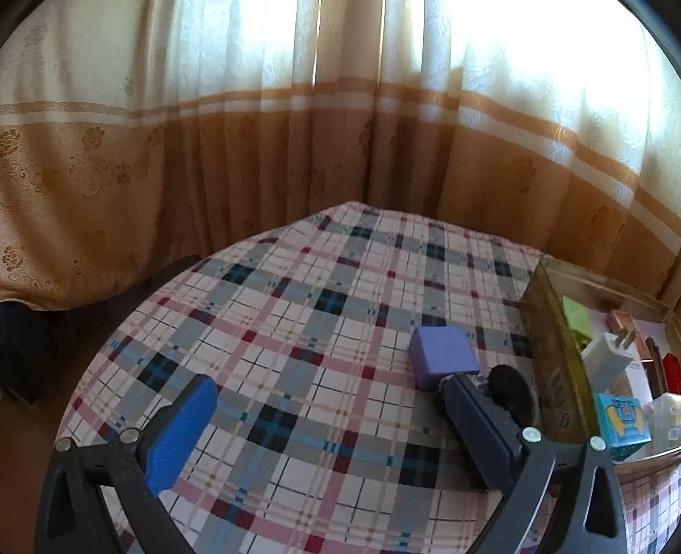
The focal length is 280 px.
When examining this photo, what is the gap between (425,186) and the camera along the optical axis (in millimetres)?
498

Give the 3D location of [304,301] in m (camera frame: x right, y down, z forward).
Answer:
(-0.028, 0.019, 0.210)

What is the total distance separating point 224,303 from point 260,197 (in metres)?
0.651

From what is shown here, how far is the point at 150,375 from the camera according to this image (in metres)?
0.136

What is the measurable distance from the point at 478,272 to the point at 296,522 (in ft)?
0.885

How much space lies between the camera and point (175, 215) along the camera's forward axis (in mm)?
979

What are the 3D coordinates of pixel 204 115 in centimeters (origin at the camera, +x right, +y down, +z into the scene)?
(-44.1, -54.6, 72.3)

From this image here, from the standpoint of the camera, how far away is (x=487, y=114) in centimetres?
35.7

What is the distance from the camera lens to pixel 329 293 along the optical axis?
220 millimetres

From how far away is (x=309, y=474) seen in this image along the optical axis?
0.366 ft

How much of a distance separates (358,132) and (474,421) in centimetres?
52.7

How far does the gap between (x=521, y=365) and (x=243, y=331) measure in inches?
8.32

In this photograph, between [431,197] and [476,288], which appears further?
[431,197]

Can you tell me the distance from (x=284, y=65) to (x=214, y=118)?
334 millimetres

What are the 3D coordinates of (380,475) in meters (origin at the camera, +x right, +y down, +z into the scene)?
(0.022, 0.100, 0.114)

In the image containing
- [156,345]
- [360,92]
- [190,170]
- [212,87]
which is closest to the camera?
[156,345]

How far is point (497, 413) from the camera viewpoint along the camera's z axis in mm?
72

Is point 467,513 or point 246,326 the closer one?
point 467,513

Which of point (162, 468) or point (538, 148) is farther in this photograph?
point (538, 148)

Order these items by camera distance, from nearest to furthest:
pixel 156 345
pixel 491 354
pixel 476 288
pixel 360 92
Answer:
pixel 156 345, pixel 491 354, pixel 476 288, pixel 360 92

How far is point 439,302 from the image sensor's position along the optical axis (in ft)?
0.742

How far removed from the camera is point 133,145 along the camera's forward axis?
2.281 feet

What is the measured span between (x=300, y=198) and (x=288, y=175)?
6.6 cm
